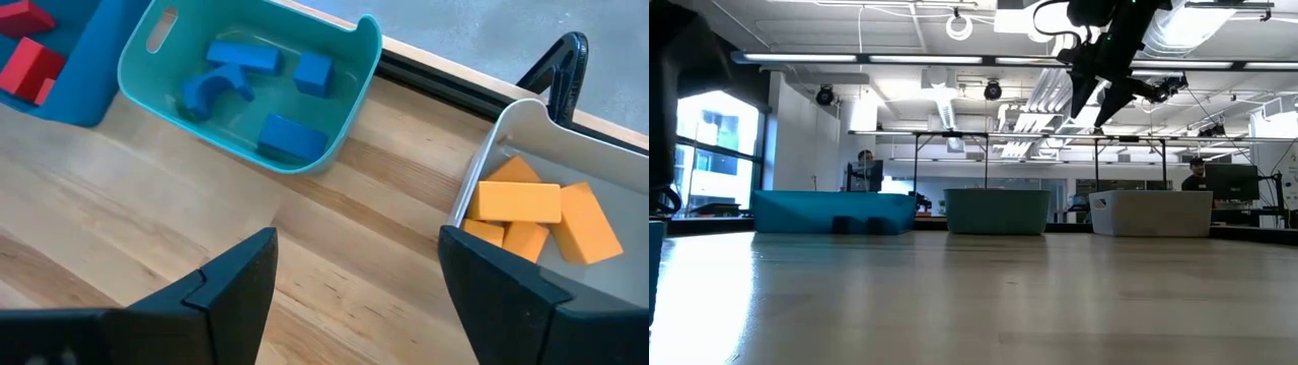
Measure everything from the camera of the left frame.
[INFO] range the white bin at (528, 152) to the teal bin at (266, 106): 25.7 centimetres.
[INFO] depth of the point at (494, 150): 30.6 centimetres.
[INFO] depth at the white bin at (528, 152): 30.1 centimetres.
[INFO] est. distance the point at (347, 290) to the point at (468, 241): 23.2 centimetres.
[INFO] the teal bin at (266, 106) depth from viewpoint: 34.1 centimetres.
